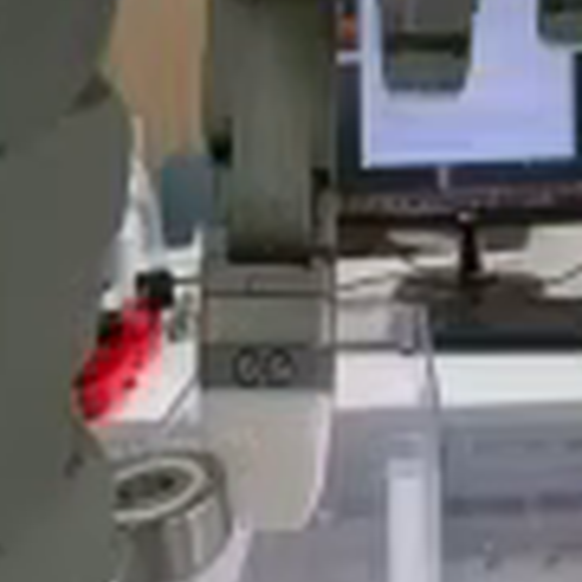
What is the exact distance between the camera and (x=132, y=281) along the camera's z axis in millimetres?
1238

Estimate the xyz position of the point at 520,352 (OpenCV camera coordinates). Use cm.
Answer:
(24.3, 4.9, 91.9)

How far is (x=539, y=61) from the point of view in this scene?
1.104 metres

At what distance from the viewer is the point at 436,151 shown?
1.135m

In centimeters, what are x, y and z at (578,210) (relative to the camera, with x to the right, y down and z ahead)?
(36.1, -7.6, 109.2)

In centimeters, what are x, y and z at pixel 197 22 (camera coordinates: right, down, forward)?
(-28.0, -61.3, 279.7)

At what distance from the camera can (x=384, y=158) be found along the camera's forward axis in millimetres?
1151

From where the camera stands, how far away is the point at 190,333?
42.74 inches

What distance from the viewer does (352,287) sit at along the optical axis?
124.3cm

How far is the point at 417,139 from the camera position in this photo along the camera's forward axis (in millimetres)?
1141

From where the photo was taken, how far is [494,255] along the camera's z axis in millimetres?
1333

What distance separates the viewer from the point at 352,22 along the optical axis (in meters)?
1.161
